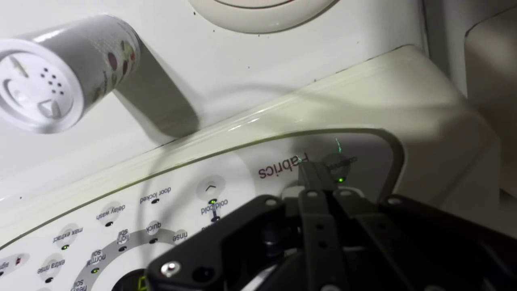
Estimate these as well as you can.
Query: Compute the depth of the white shaker can in camera coordinates.
A) 21.8 centimeters
B) 6.6 centimeters
C) 12.0 centimeters
Result: C) 12.0 centimeters
Query: Quick check: width of the round grey button seen at x=211, y=186? Give it in cm.
Result: 2.0 centimeters
Query: How far do you reckon the white shaker can seen at x=67, y=62 is from the round grey button seen at x=211, y=186?
A) 22.8 centimeters
B) 10.7 centimeters
Result: B) 10.7 centimeters
